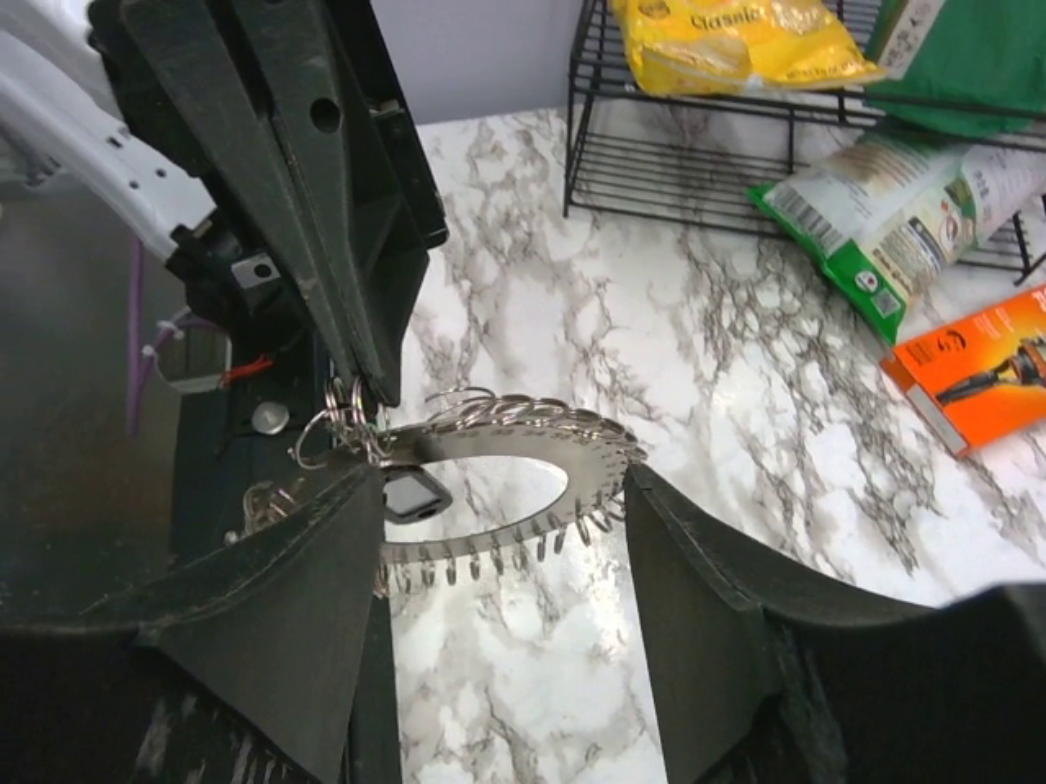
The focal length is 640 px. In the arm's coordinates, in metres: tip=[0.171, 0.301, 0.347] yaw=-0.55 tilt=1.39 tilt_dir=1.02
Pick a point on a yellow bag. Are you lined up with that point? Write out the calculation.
Yellow bag: at (692, 48)
Going straight down, the gripper lands at: (517, 666)
Error right in the picture ~ 0.130 m
Error up in the picture ~ 0.400 m
Picture right, in the arm's axes = (cos(yaw), sin(yaw)) = (cos(-0.55), sin(-0.55)) = (0.853, -0.523)
Picture up, in the arm's axes = (-sin(yaw), cos(yaw)) = (0.523, 0.853)
Move = error right * picture right + error up * picture up = 0.130 * (0.853, -0.523) + 0.400 * (0.523, 0.853) = (0.320, 0.273) m
Target = tip + move = (0.171, 0.301) + (0.320, 0.273) = (0.491, 0.574) m
Distance to move = sqrt(0.320**2 + 0.273**2) = 0.421 m
Lined up (within 0.02 m)? 0.421 >= 0.02, so no
